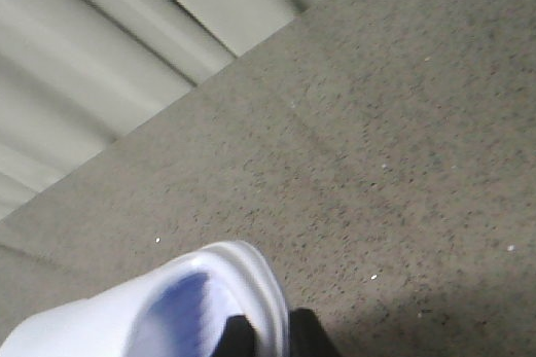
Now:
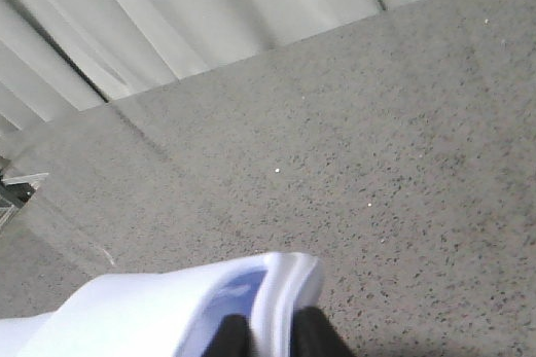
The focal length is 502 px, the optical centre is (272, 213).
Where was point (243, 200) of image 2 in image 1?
[137, 275]
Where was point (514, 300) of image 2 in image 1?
[345, 268]
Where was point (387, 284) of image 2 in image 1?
hidden
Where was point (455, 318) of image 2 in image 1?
[315, 296]
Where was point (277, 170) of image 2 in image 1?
[157, 239]
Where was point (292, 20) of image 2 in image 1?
[124, 112]
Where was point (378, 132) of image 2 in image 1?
[223, 182]
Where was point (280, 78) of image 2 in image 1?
[132, 163]
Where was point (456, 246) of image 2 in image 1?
[300, 247]
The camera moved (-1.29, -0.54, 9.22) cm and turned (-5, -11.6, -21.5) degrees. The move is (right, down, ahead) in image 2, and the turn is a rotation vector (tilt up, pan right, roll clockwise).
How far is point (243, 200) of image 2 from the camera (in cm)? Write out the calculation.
Match in image 1: (137, 275)
Lens distortion: small
With the camera's turn undone = (137, 275) rotated by (5, 11.6, 21.5) degrees = (235, 197)
Disparity in x = 235 - 243 = -8 px, too small to triangulate
Estimated depth: about 47.1 cm
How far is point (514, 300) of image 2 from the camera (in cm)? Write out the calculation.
Match in image 1: (345, 268)
Lens distortion: small
With the camera's turn undone = (345, 268) rotated by (5, 11.6, 21.5) degrees = (431, 270)
Disparity in x = 431 - 514 = -83 px
Pixels from centre = 431 - 272 = 159 px
Depth = (focal length * move right - pixels from centre * move ahead) / disparity = (502 * (-1.29) - 159 * 9.22) / (-83) = (-647.58 - 1465.98) / (-83) = -2113.56 / (-83) = 25.5 cm
